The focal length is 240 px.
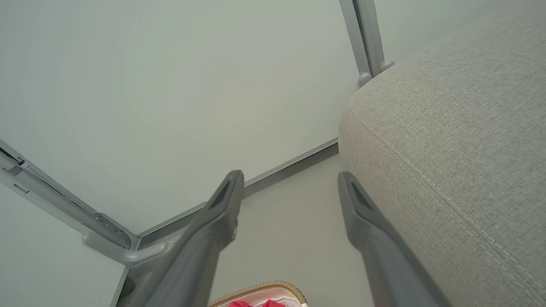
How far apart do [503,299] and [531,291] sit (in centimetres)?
2.2

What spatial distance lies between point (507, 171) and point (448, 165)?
0.045 m

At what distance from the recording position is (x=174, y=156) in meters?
0.735

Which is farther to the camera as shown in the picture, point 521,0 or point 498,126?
point 521,0

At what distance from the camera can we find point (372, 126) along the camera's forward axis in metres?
0.331

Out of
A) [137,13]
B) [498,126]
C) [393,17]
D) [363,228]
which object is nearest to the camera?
[363,228]

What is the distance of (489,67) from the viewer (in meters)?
0.258

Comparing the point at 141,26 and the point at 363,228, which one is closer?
the point at 363,228

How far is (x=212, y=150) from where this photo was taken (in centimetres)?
74.0

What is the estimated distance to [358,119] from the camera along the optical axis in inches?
14.41

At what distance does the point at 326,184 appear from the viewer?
0.743m

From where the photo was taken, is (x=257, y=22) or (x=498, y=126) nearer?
(x=498, y=126)

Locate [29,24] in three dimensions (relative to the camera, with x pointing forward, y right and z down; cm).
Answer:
(50.5, -53.7, -28.6)

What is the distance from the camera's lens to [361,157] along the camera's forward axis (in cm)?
34.3

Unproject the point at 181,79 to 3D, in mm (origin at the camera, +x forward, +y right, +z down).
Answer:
(620, -238, -193)

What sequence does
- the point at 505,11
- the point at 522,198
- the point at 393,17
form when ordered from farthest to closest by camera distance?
the point at 393,17 > the point at 505,11 > the point at 522,198

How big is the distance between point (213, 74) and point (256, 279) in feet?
1.806

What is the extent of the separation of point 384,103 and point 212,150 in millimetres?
541

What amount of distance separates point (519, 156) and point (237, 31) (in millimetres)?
578

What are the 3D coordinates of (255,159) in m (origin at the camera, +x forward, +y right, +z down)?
(0.780, -0.055, 0.021)

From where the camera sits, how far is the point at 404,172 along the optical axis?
0.258 meters

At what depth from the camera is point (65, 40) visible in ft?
1.753

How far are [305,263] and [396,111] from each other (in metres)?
0.437
